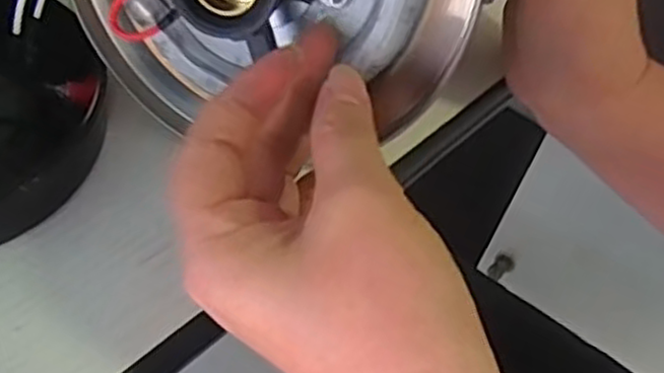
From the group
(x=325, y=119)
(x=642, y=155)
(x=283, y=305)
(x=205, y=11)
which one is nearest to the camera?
(x=283, y=305)

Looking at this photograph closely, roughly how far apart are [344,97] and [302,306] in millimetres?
69

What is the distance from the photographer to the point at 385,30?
0.229 meters

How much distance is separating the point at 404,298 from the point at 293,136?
80 millimetres

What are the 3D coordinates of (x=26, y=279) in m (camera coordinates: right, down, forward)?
(-0.101, 0.031, 0.228)

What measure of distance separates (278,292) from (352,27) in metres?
0.102

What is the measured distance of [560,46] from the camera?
0.291m

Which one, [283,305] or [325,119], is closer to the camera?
[283,305]

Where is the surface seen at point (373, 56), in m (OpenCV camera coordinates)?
(0.012, -0.040, 0.234)

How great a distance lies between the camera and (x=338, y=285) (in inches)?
6.64

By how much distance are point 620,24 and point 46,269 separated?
0.759 ft

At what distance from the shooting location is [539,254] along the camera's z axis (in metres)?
0.804

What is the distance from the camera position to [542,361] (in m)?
0.555

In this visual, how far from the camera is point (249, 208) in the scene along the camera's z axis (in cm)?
19.4

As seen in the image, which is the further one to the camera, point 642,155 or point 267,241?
point 642,155

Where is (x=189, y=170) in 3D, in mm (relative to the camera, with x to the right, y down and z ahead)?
(-40, -4, 197)

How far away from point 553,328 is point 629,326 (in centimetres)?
25.7

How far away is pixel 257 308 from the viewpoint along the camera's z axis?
17.8 centimetres

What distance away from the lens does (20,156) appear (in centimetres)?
25.5

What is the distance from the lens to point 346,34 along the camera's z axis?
0.241m

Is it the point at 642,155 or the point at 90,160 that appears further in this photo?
the point at 642,155

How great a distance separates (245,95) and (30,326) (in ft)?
0.326

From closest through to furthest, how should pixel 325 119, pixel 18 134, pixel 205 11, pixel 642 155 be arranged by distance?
1. pixel 325 119
2. pixel 205 11
3. pixel 18 134
4. pixel 642 155
